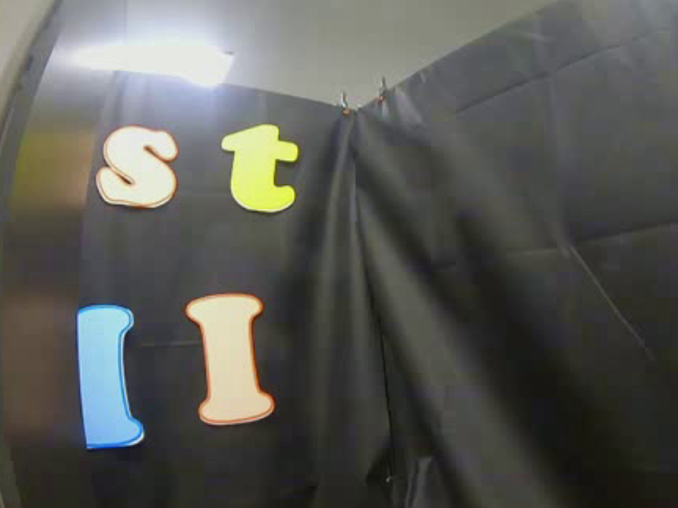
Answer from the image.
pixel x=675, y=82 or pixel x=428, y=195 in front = pixel x=675, y=82
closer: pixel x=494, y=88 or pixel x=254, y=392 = pixel x=494, y=88
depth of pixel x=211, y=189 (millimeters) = 1184
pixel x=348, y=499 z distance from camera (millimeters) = 967
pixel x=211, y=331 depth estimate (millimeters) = 1040
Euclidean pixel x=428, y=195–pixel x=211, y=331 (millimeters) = 553
